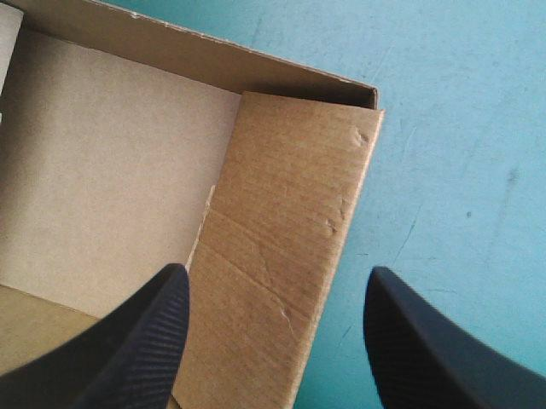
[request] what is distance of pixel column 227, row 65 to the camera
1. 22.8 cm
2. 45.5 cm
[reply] 1.
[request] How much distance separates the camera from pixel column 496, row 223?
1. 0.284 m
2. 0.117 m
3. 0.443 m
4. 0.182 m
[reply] 1.
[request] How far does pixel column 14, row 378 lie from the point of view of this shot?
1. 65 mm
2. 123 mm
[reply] 1.
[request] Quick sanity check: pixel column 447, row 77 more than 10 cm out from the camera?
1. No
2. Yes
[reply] 2.
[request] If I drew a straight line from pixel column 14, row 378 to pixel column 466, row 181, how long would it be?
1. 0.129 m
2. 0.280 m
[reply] 2.
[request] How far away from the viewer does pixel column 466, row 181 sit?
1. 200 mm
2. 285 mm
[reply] 2.
